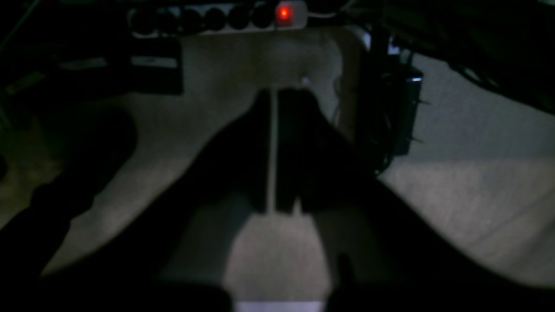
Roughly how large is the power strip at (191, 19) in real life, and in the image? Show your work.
Physical size ≈ 30.2 cm
Edge pixels: (128, 23), (307, 13)
Apparent size = √((307 − 128)² + (23 − 13)²) = 179 px
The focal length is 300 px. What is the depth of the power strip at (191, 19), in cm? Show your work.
Distance = focal length × physical size / apparent size = 300 × 30.2 / 179 = 50.6 cm
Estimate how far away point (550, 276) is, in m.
0.963
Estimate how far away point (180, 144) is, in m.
0.727
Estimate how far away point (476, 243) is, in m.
0.890
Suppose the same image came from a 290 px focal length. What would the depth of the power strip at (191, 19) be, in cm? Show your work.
Distance = focal length × physical size / apparent size = 290 × 30.2 / 179 = 48.9 cm
